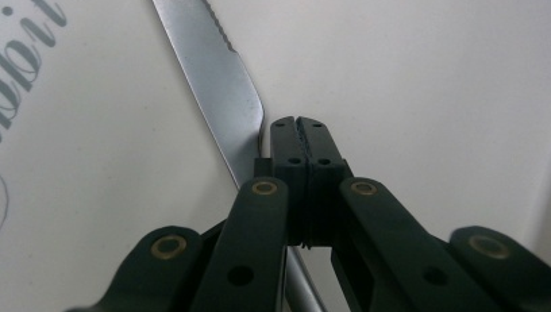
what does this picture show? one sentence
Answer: A black robot gripper is positioned over a metal table knife on an off-white surface with some grey script lettering at the left.
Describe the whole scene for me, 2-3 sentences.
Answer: A black gripper with brass-coloured pivots reaches in from the bottom of the frame, its two fingers close together. Behind it a shiny metal knife with a partly serrated edge lies diagonally on a plain off-white surface. Some grey cursive lettering is partly visible at the upper left.
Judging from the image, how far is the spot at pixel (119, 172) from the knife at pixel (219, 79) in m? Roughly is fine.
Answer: ~0.05 m.
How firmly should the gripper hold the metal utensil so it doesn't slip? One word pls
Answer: Firmly
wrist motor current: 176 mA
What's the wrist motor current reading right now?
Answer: The wrist motor current is 176 mA.
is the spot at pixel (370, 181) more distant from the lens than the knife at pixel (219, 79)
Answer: Nope.
